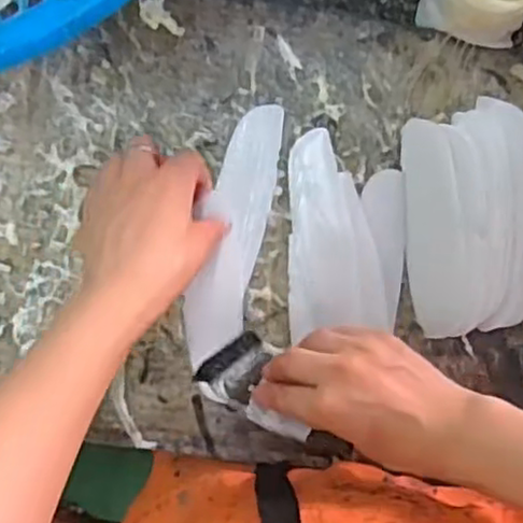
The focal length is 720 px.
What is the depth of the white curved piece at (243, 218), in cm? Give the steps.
Endpoints: (255, 107), (195, 369)
True span ≈ 19.2 cm
Apparent span = √((255 - 195)² + (369 - 107)²) = 269 px
Distance = focal length · true span / apparent span = 720 · 19.2 / 269 = 51.4 cm
